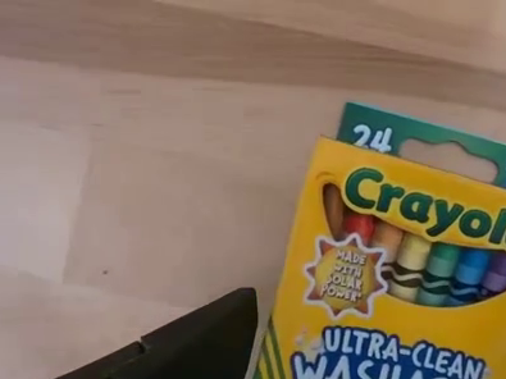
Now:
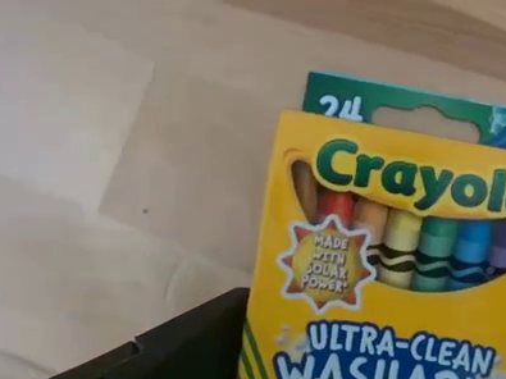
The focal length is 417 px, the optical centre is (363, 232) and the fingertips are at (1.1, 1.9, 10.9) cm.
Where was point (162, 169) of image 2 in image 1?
[118, 234]
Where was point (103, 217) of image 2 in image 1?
[67, 282]
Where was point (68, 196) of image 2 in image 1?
[25, 268]
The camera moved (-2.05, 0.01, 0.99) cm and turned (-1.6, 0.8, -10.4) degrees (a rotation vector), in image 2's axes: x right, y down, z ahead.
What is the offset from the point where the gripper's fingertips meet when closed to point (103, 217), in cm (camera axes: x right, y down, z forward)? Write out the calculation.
In image 1: (67, 282)
Lens distortion: small
Without the rotation = (67, 282) rotated by (1.6, -0.8, 10.4) degrees = (55, 216)
Disparity in x = 55 - 103 = -48 px
Pixels from centre = 55 - 363 = -308 px
Depth = (focal length * move right - pixels from centre * move ahead) / disparity = (417 * (-2.05) - (-308) * 0.99) / (-48) = (-854.85 - (-304.92)) / (-48) = -549.93 / (-48) = 11.5 cm
Right of the camera = (x - centre x) * depth / focal length = (103 - 363) * 11.5 / 417 = -7.2 cm
Down from the camera = (y - centre y) * depth / focal length = (217 - 232) * 11.5 / 417 = -0.4 cm
From the fingertips = (right, down, depth) - fingertips = (-7.2, -0.4, 11.5) - (1.1, 1.9, 10.9) = (-8.3, -2.3, 0.6) cm
Between the fingers? no
